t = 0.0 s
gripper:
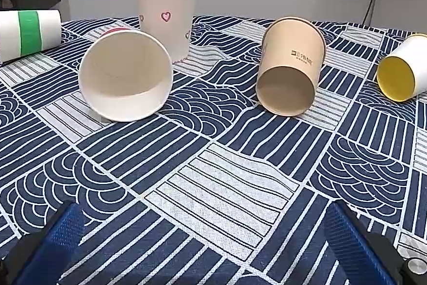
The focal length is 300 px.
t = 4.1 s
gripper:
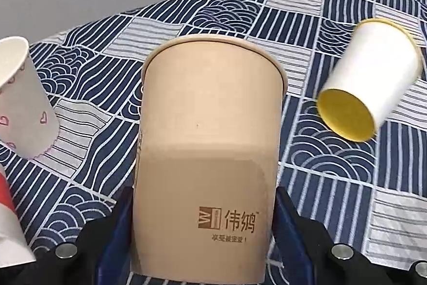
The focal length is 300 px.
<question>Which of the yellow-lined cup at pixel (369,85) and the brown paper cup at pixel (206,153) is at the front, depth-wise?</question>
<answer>the brown paper cup</answer>
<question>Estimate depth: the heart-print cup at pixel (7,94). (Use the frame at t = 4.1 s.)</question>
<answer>0.177 meters or so.</answer>
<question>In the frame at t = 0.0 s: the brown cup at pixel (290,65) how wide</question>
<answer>Just about 0.052 meters.</answer>
